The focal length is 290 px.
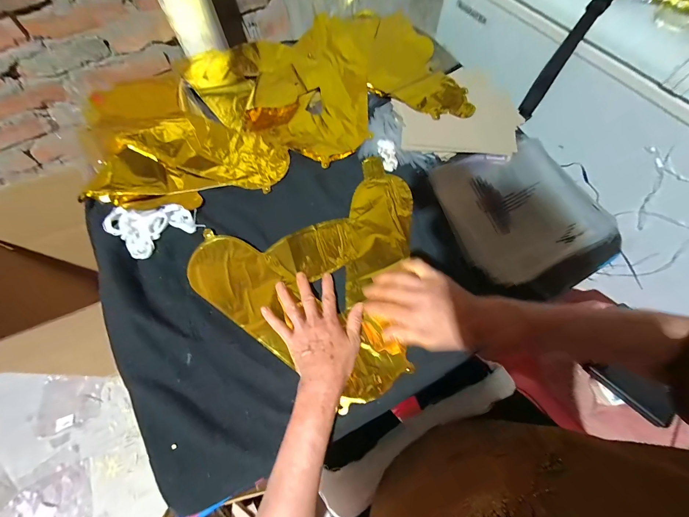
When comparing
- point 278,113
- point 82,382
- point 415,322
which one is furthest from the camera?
point 82,382

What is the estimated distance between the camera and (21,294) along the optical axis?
0.870 m

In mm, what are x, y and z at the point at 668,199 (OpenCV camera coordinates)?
(606, -109, 543)

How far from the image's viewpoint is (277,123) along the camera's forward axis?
1.993 feet

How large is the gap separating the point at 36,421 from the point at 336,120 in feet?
4.860

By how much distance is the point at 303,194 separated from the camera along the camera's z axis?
538mm

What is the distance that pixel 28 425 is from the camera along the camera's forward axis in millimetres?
1042

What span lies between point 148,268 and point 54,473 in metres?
1.097

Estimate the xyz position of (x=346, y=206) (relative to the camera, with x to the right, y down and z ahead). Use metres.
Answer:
(0.004, -0.095, 0.529)

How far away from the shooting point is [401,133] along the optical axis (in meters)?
0.565

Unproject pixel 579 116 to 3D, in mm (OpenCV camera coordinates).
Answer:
(480, -291, 595)

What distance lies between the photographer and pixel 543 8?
1.817 feet

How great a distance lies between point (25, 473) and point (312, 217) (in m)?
1.368

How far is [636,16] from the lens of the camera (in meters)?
0.478

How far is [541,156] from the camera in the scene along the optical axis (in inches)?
19.89

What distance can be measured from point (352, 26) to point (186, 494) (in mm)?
938

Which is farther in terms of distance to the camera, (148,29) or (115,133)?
(148,29)

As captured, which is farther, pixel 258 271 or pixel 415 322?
pixel 258 271

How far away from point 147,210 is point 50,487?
116.3 centimetres

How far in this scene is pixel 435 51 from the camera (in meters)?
0.651

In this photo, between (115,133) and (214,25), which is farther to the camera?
(214,25)

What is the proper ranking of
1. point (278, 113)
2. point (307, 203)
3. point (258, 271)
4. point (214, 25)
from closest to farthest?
1. point (258, 271)
2. point (307, 203)
3. point (278, 113)
4. point (214, 25)

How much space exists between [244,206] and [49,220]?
3.557ft
